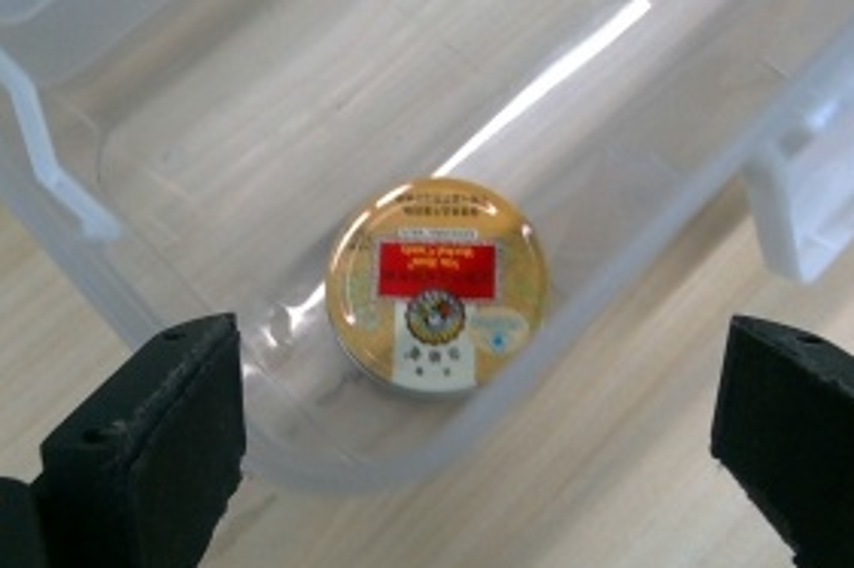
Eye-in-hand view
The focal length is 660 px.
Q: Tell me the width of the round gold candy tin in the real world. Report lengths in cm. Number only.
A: 6.9
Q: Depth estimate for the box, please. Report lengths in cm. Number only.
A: 25.1
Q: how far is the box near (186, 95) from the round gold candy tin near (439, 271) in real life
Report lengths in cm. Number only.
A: 12.8
